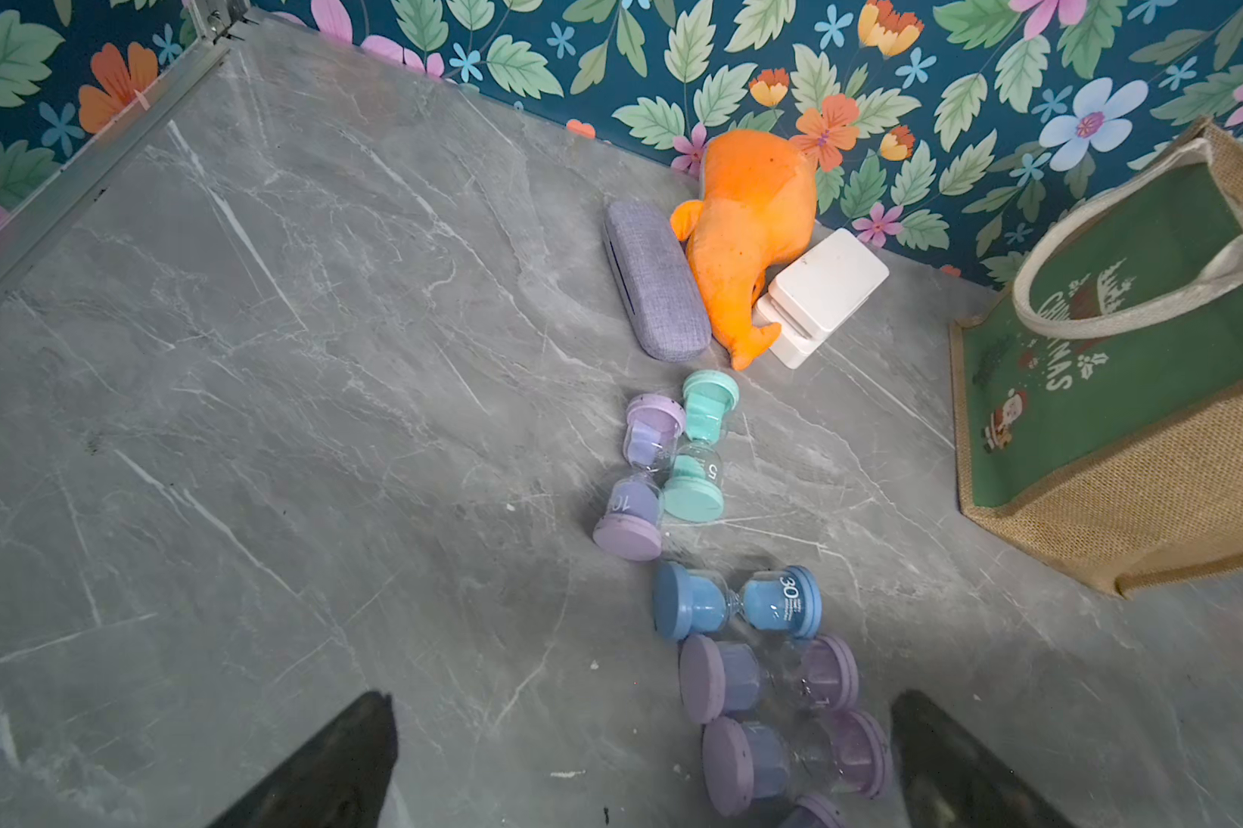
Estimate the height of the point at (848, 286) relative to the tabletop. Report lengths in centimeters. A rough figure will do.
5 centimeters
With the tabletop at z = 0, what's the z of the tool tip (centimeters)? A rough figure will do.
22 centimeters
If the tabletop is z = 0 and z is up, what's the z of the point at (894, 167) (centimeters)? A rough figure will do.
7 centimeters
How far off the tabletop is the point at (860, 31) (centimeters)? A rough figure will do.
16 centimeters
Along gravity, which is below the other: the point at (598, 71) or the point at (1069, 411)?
The point at (598, 71)
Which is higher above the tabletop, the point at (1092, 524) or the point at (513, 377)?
The point at (1092, 524)
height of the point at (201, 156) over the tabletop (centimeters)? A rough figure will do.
0 centimeters
